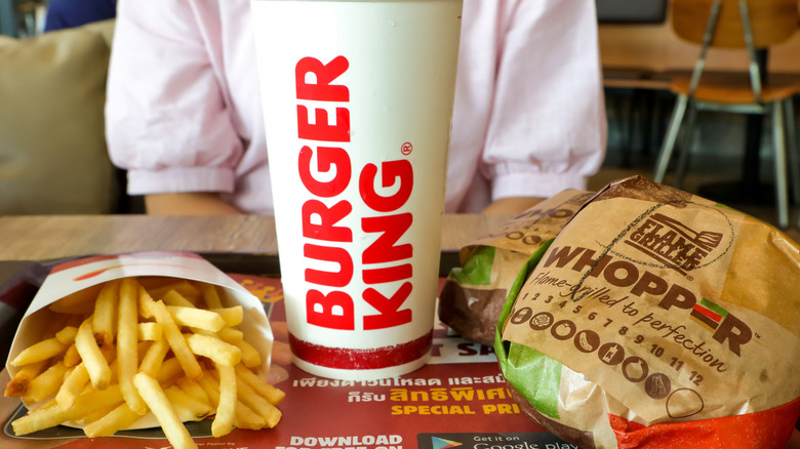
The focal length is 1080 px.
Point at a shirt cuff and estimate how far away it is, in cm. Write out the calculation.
Pixel: (181, 180)
Edges: (128, 182), (234, 179)
Apparent span = sqrt((234 - 128)**2 + (182 - 179)**2) = 106 px
Physical span ~ 10.3 cm
Depth = focal length * physical span / apparent span = 1080 * 10.3 / 106 = 104.9 cm
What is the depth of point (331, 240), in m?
0.58
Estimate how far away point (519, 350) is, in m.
0.52
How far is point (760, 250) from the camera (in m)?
0.52
